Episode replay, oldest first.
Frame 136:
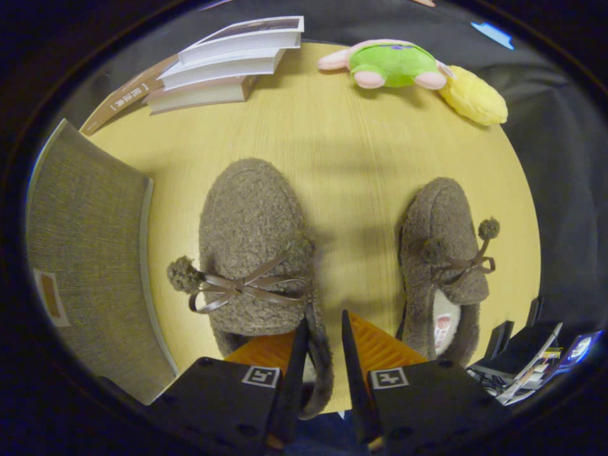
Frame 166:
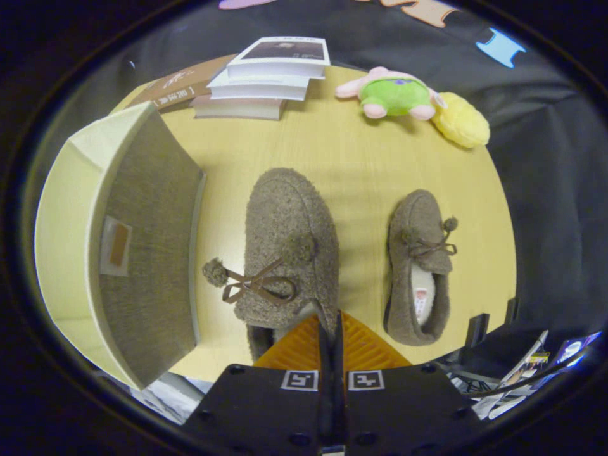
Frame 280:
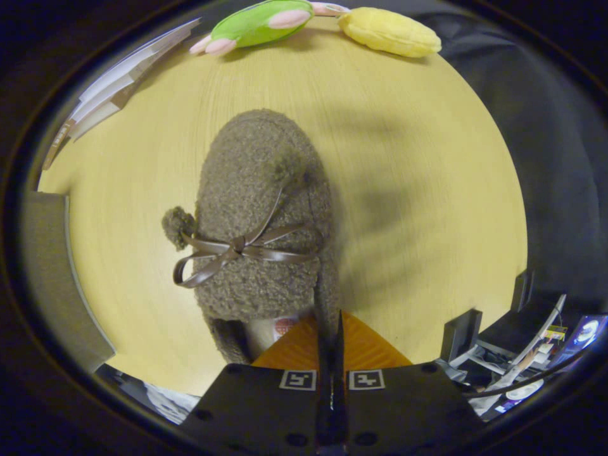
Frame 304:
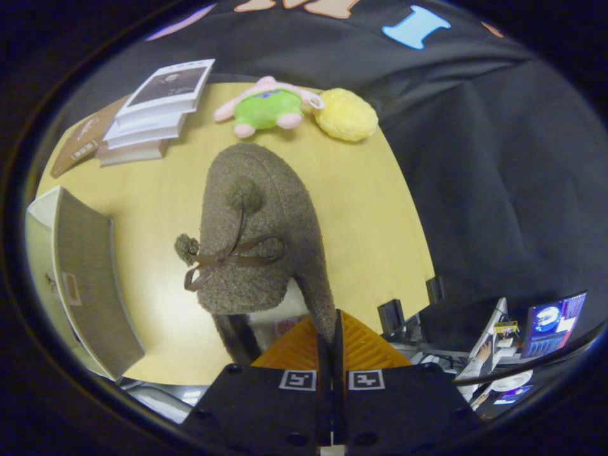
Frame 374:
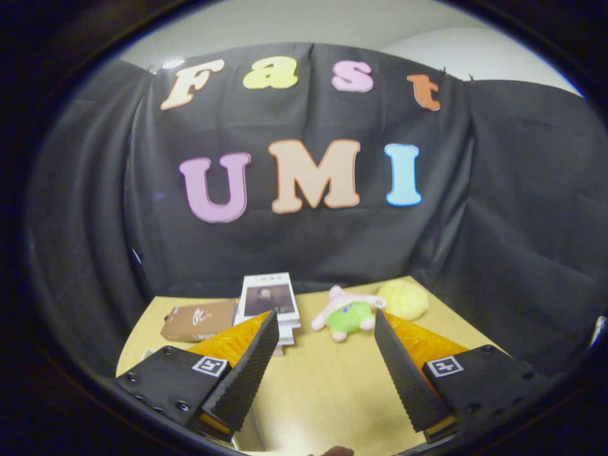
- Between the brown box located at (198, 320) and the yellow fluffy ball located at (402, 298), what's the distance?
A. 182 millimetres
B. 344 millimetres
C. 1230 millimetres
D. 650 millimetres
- D. 650 millimetres
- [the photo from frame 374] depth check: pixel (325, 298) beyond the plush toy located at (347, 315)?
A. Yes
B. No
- A. Yes
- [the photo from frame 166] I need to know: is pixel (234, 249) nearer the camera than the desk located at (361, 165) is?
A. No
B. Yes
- B. Yes
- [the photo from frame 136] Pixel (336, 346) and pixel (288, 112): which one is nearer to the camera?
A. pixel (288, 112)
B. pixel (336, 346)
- B. pixel (336, 346)
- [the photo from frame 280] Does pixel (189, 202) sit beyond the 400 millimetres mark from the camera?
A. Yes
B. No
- B. No
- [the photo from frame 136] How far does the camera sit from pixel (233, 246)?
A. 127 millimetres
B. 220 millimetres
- A. 127 millimetres
